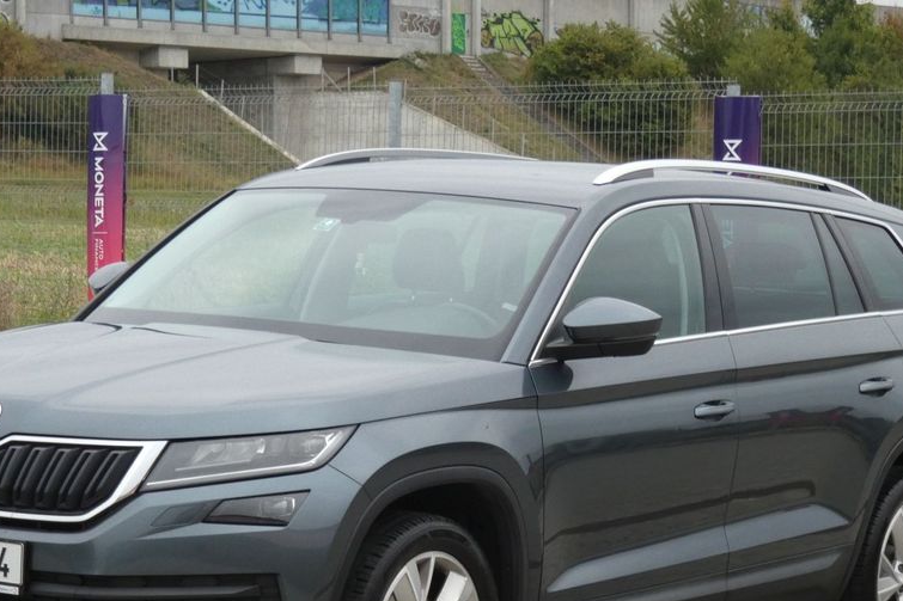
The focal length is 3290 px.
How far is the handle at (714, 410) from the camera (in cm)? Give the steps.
Opposite edges: (693, 410), (734, 409)
Actual size ≈ 11.9 cm
Size in pixels = √((734 − 693)² + (410 − 409)²) = 41 px
Distance from the camera = focal length × actual size ÷ size in pixels = 3290 × 11.9 ÷ 41 = 954.9 cm
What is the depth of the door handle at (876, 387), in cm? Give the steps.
Opposite edges: (858, 386), (893, 386)
Actual size ≈ 11.2 cm
Size in pixels = 893 − 858 = 35 px
Distance from the camera = focal length × actual size ÷ size in pixels = 3290 × 11.2 ÷ 35 = 1052.8 cm
